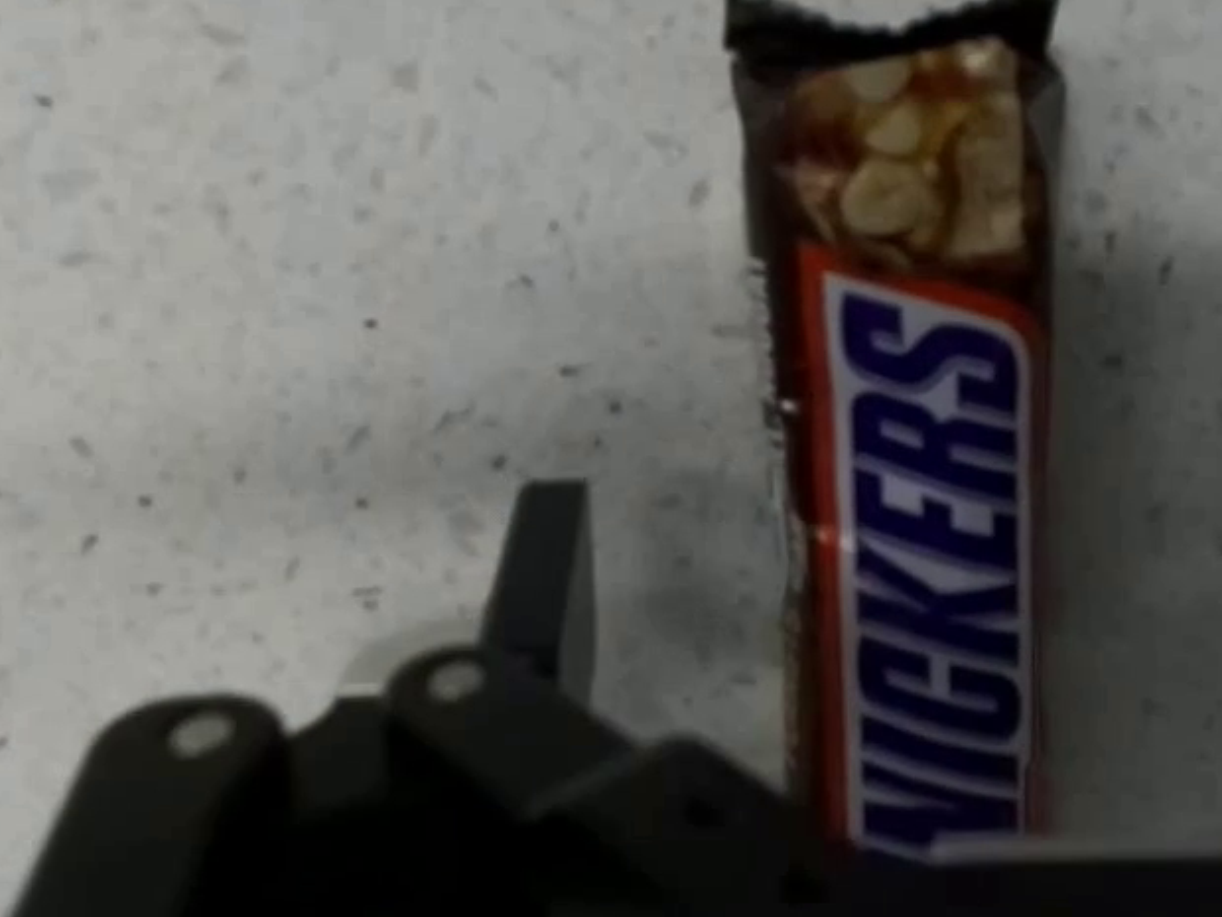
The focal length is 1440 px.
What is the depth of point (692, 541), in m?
0.17
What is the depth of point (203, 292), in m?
0.17
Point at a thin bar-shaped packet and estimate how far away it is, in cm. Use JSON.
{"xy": [899, 119], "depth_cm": 14.1}
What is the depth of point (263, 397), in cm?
16.9
